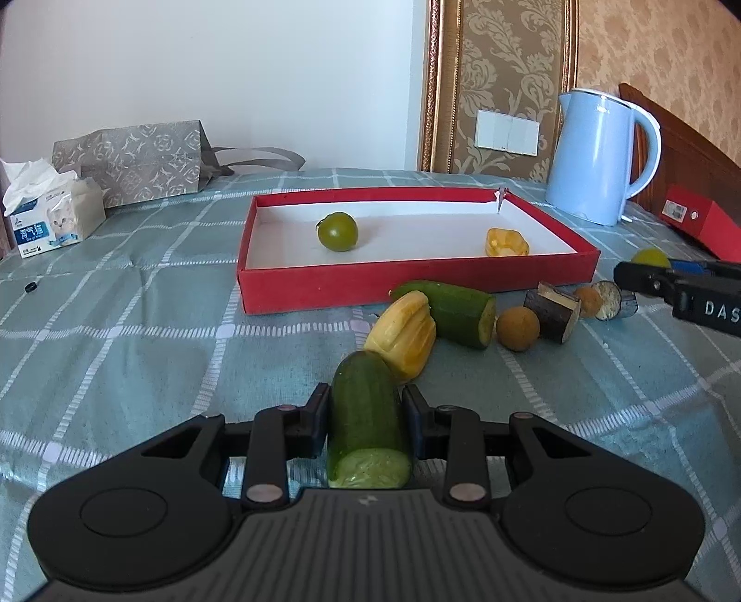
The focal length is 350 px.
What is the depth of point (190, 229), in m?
0.360
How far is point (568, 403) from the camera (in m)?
0.172
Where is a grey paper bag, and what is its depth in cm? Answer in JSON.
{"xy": [135, 162], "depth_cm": 42.0}
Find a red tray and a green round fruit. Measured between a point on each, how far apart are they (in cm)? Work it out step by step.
Red tray: at (417, 269), depth ≈ 23.1 cm
Green round fruit: at (338, 232), depth ≈ 29.2 cm
Gap in the image plane ≈ 7.0 cm
Depth gap = 29.2 - 23.1 = 6.1 cm
Distance = sqrt(gap in the image plane^2 + depth gap^2) = sqrt(7.0^2 + 6.1^2) = 9.3 cm
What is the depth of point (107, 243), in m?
0.336
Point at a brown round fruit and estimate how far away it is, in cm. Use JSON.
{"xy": [518, 329], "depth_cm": 20.1}
